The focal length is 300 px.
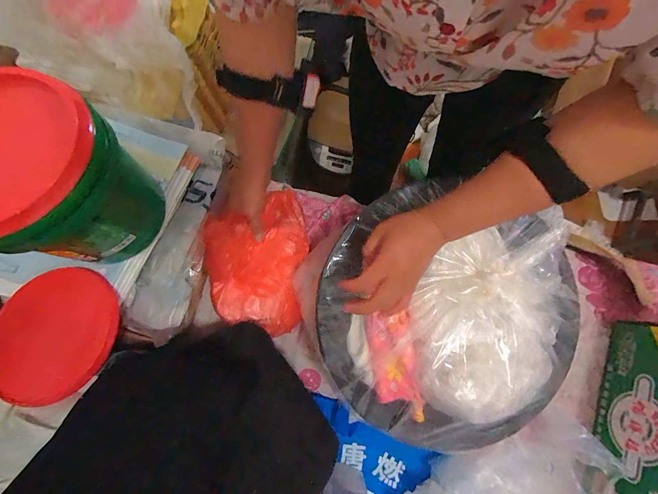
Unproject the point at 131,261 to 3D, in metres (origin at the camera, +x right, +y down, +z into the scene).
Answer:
(-0.302, 0.022, 0.459)

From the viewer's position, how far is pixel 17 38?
49.5 cm

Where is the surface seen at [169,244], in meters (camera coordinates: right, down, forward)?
(-0.262, -0.004, 0.491)

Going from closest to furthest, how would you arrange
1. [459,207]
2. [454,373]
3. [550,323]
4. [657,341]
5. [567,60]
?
1. [567,60]
2. [459,207]
3. [454,373]
4. [550,323]
5. [657,341]

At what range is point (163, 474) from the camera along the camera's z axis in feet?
1.266

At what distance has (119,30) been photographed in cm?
50.3

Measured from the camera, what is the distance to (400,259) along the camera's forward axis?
338mm

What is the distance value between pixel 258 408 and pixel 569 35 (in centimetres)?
52.9

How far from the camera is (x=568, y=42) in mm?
190

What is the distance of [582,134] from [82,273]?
0.691 meters

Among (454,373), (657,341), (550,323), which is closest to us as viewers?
(454,373)

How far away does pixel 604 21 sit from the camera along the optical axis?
0.548 feet

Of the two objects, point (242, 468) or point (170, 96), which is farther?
point (170, 96)

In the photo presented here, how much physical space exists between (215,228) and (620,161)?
50.7 cm

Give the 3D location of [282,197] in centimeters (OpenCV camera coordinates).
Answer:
(-8.5, -9.2, 55.5)

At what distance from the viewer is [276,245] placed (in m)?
0.539

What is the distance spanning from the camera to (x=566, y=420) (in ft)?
1.763

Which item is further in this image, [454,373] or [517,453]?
[517,453]

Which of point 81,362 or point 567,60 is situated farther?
point 81,362

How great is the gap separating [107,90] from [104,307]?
15.50 inches

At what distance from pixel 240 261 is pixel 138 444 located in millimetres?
290

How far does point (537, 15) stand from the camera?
0.188 meters
